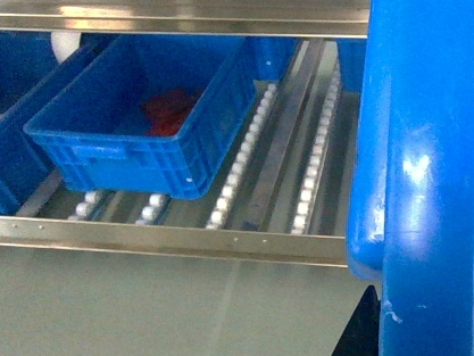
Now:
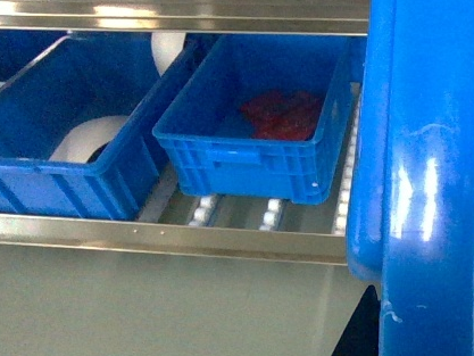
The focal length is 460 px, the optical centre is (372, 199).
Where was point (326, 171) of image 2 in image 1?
[205, 166]
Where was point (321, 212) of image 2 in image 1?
[200, 207]
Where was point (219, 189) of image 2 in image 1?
[101, 184]
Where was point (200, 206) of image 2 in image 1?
[84, 201]
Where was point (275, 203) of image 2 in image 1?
[156, 198]
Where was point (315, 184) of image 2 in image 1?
[189, 180]
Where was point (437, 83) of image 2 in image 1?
moved
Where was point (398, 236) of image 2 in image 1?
moved
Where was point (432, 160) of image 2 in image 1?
moved
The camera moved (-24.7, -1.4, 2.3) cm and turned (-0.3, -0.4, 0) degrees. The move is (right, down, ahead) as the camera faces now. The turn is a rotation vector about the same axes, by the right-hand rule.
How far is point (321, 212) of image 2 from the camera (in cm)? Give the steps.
Same point in image 1: (200, 207)
Lens distortion: small
Corrected for the turn = (200, 207) rotated by (0.3, 0.4, 0) degrees = (204, 205)
Disparity in x = 204 - 321 = -117 px
Pixels from centre = 204 - 372 = -168 px
Depth = (focal length * move right - pixels from centre * move ahead) / disparity = (460 * (-24.7) - (-168) * 2.3) / (-117) = (-11362 - (-386.4)) / (-117) = -10975.6 / (-117) = 93.8 cm
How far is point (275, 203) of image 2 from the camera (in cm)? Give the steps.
Same point in image 1: (156, 198)
Lens distortion: small
Corrected for the turn = (156, 198) rotated by (0.3, 0.4, 0) degrees = (160, 196)
Disparity in x = 160 - 275 = -115 px
Pixels from centre = 160 - 372 = -212 px
Depth = (focal length * move right - pixels from centre * move ahead) / disparity = (460 * (-24.7) - (-212) * 2.3) / (-115) = (-11362 - (-487.6)) / (-115) = -10874.4 / (-115) = 94.6 cm
